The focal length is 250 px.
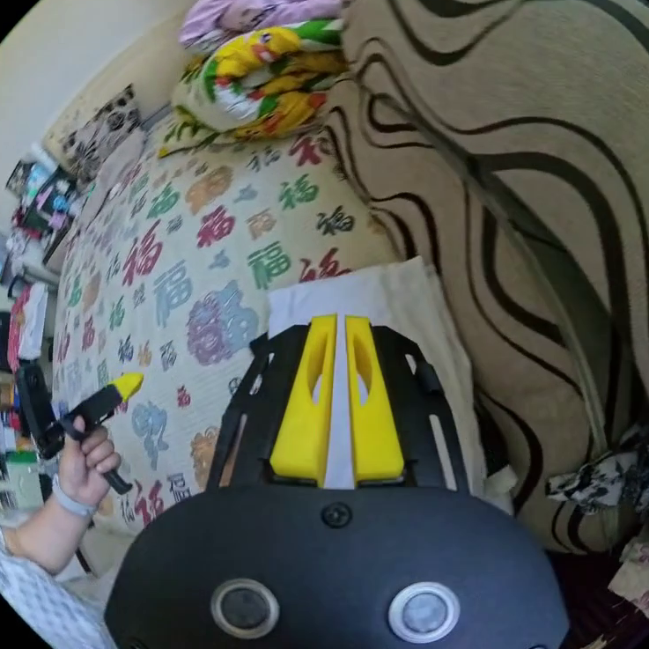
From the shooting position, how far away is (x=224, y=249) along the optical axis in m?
0.529

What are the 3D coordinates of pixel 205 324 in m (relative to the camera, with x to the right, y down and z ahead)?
(-0.248, 0.000, 0.486)

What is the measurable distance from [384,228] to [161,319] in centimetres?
53.8

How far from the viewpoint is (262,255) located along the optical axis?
1.638ft

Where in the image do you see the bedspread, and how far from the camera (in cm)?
(181, 265), 55.2 cm

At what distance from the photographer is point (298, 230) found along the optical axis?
49.7 centimetres

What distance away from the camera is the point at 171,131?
0.732m

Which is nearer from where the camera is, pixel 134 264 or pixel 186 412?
pixel 186 412

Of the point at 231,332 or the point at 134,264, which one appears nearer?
the point at 231,332

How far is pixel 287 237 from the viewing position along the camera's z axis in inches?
19.65

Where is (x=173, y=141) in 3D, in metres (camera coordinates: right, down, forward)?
(-0.607, -0.715, 0.720)

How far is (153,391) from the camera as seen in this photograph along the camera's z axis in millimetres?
483

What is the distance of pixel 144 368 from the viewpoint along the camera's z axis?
0.506 metres

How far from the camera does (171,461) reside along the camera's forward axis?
0.427 metres

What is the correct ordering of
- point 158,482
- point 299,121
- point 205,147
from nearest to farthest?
point 158,482
point 299,121
point 205,147

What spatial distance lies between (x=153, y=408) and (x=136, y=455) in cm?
14.9

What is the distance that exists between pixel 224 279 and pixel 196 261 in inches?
4.49

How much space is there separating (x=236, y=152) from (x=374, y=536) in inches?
34.50

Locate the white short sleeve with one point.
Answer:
(398, 291)
